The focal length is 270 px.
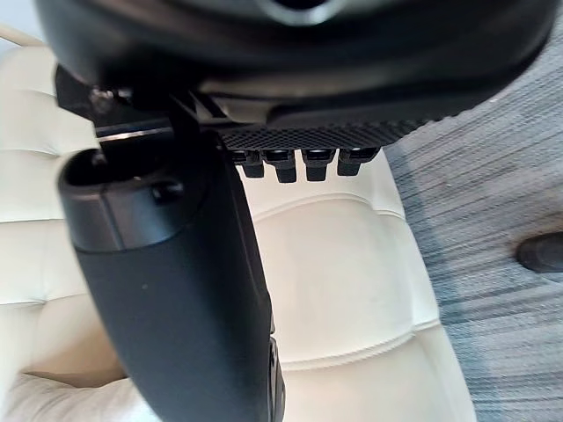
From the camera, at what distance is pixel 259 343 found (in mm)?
73

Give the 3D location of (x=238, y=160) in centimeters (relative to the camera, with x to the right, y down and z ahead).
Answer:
(-1.9, -2.1, 10.4)

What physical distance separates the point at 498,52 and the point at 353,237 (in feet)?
0.950

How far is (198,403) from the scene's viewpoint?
0.066m

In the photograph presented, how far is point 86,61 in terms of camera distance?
0.163 feet

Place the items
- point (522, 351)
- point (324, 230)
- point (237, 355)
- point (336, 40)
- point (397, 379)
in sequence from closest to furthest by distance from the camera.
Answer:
point (336, 40) < point (237, 355) < point (397, 379) < point (324, 230) < point (522, 351)

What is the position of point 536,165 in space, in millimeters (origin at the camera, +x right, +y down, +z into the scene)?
(510, -101, 537)

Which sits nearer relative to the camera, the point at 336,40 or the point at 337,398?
the point at 336,40

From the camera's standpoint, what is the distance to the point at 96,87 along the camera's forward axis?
53 millimetres

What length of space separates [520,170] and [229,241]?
2.336ft

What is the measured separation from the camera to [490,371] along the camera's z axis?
580 millimetres

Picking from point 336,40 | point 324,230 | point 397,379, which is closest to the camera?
point 336,40

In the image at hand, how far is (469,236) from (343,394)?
0.499m

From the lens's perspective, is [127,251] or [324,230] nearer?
[127,251]

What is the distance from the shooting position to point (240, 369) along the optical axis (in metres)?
0.068

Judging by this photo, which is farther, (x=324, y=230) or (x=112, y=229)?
(x=324, y=230)

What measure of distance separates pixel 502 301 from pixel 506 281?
4.3 cm

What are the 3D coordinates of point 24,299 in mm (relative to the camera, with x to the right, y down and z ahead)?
(-556, 179, 549)

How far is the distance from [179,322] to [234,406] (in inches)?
1.26

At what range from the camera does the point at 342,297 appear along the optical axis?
1.059 feet

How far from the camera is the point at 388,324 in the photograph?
0.286 m

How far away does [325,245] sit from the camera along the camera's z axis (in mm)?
352

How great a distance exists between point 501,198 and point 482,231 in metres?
0.082
